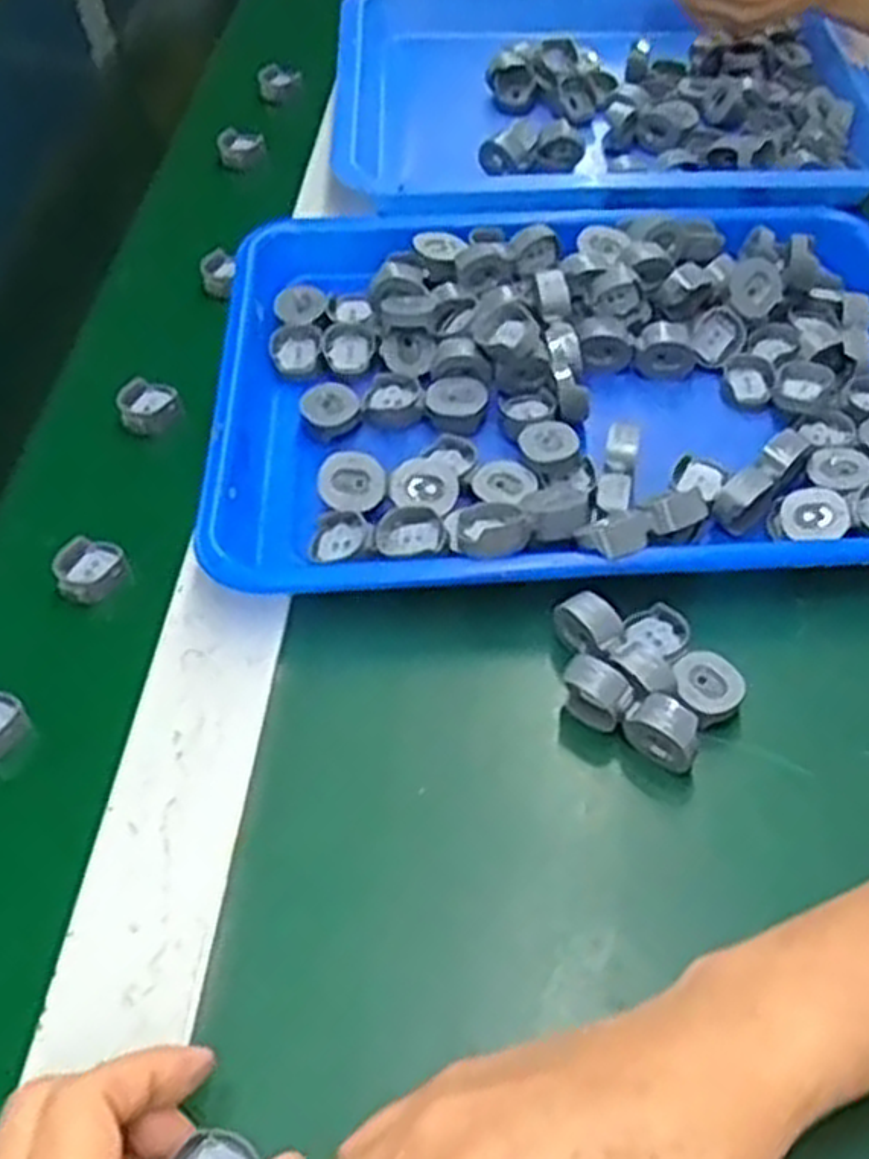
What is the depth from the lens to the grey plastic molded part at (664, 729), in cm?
41.4
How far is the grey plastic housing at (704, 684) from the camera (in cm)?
43.2
